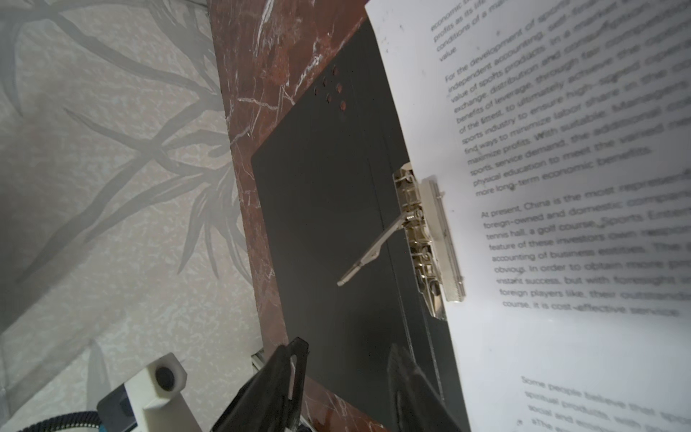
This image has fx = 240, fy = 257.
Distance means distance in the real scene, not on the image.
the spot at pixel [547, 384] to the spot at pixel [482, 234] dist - 7cm
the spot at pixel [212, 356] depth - 51cm
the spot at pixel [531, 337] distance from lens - 12cm
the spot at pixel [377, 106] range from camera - 18cm
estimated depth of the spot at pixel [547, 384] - 12cm
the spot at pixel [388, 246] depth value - 19cm
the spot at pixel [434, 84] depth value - 14cm
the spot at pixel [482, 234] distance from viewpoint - 13cm
